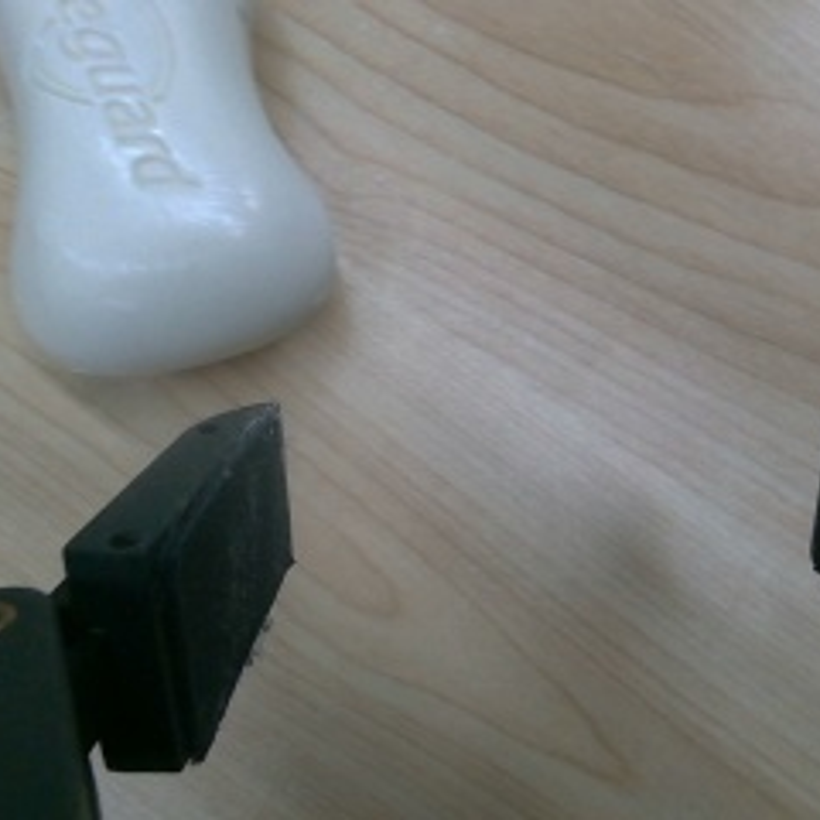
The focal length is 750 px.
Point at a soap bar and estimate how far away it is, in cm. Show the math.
Location: (152, 189)
Opposite edges: (18, 194), (284, 151)
Apparent span = √((284 - 18)² + (194 - 151)²) = 269 px
True span ≈ 4.1 cm
Depth = focal length × true span / apparent span = 750 × 4.1 / 269 = 11.4 cm
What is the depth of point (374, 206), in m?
0.145
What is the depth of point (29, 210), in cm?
11.3
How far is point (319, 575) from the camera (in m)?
0.130
